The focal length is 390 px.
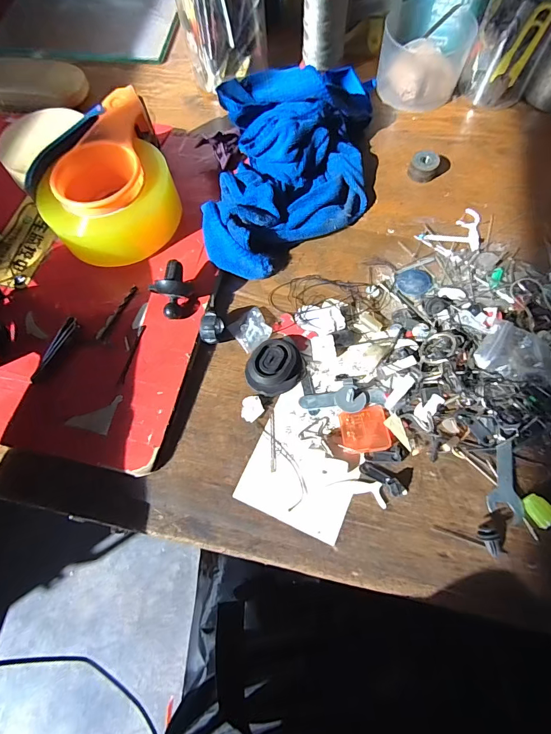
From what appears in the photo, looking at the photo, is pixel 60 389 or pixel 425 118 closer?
pixel 60 389

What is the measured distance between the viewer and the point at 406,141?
1.446 ft

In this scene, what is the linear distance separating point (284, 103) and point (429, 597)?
1.445 feet

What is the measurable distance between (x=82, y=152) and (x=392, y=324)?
12.53 inches

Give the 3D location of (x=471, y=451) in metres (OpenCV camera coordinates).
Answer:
(0.151, 0.065, 0.297)

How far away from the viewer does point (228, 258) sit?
35.5 cm

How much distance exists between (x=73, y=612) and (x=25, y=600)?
12.3 cm

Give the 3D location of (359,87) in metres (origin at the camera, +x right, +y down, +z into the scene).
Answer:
(0.096, -0.321, 0.442)

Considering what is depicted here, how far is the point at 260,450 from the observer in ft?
0.997

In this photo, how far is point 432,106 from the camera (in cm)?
45.7

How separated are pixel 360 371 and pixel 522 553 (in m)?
0.172

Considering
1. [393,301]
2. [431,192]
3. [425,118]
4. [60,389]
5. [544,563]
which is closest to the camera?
[544,563]

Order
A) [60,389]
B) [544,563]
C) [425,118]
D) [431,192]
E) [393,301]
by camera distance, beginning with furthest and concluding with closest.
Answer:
[425,118] > [431,192] > [393,301] > [60,389] > [544,563]

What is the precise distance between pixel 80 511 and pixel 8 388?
0.416 feet

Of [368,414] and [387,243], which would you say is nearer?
[368,414]

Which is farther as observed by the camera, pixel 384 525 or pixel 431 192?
pixel 431 192

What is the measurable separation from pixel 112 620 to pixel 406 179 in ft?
3.491

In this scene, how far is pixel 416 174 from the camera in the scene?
411 mm

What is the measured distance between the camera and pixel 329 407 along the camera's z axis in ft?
1.048

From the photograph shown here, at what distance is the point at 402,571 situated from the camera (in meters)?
0.265

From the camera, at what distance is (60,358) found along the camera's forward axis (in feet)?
1.091

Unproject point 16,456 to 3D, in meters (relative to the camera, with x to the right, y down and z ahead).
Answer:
(-0.209, 0.072, 0.311)

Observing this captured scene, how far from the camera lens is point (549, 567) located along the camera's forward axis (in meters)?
0.262
